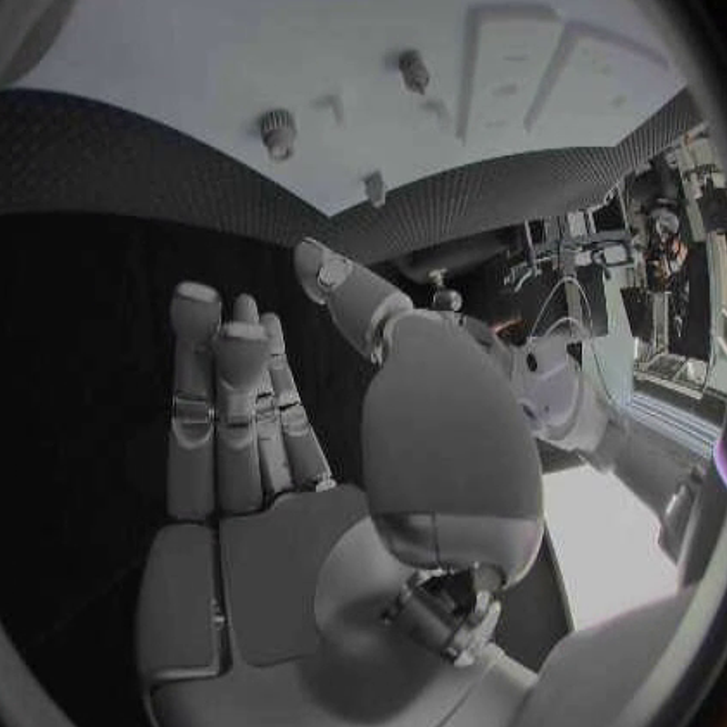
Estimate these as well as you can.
**Question:** Depth reading at the spot at pixel (444, 140)? Answer in a sentence.
**Answer:** The distance between the lens and the spot at pixel (444, 140) is 0.163 m.

**Question:** Depth reading at the spot at pixel (292, 168)? Answer in a sentence.
**Answer:** The distance between the lens and the spot at pixel (292, 168) is 0.156 m.

**Question:** Depth reading at the spot at pixel (494, 240)? Answer in a sentence.
**Answer:** The distance between the lens and the spot at pixel (494, 240) is 1.084 m.

**Question:** Depth reading at the spot at pixel (230, 211)? Answer in a sentence.
**Answer:** The distance between the lens and the spot at pixel (230, 211) is 0.185 m.

